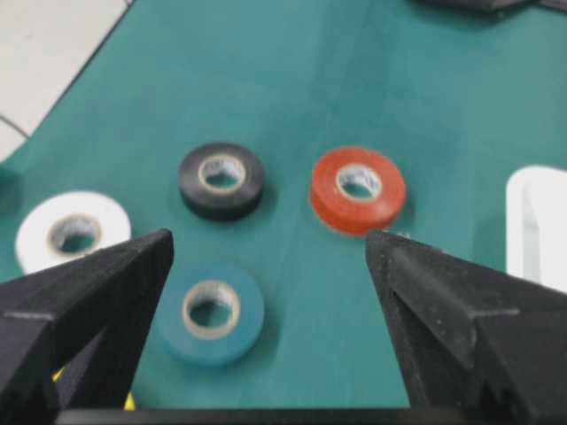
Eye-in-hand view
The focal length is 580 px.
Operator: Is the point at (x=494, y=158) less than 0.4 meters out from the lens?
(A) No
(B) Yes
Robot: A
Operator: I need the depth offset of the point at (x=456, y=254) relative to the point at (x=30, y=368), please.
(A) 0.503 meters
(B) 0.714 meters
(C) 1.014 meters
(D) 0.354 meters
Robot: D
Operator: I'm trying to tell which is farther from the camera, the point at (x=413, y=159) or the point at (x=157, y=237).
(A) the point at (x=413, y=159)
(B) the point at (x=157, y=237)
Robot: A
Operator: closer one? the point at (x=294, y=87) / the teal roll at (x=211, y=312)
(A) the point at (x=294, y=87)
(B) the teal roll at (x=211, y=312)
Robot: B
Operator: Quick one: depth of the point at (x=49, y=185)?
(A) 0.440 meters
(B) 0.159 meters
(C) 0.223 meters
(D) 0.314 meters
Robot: A
